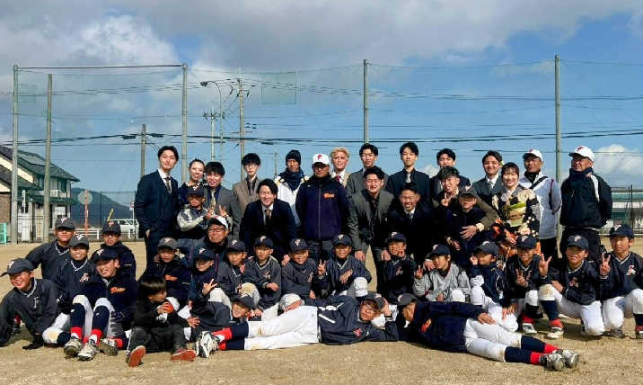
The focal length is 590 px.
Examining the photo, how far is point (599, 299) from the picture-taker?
6.57 metres

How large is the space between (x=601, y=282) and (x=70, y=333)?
5786mm

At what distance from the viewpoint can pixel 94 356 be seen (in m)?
5.70

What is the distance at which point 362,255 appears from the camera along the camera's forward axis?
283 inches

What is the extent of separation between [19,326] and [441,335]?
520 centimetres

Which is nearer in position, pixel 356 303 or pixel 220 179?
pixel 356 303

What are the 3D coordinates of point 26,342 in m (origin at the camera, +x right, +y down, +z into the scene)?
(-3.33, 1.69, 6.61)

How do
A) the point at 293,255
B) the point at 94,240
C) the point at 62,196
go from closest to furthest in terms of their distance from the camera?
1. the point at 293,255
2. the point at 94,240
3. the point at 62,196

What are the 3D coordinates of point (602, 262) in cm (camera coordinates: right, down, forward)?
(311, 77, 654)

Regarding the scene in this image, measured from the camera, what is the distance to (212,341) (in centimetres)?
574

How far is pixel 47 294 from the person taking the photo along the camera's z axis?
21.1 ft

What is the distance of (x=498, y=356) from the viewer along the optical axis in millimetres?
5350

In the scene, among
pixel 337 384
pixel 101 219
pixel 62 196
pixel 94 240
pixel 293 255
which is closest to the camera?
pixel 337 384

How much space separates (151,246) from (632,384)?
5.30 meters

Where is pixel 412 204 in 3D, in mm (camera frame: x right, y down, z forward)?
(1098, 146, 7074)

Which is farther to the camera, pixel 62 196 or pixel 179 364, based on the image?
pixel 62 196

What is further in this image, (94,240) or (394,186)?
(94,240)

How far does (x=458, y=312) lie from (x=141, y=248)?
20412 millimetres

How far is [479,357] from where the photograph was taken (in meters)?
5.58

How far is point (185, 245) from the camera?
7.14 meters

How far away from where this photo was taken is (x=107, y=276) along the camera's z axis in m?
6.61

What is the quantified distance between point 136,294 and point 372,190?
3024 millimetres

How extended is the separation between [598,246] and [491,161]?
63.6 inches
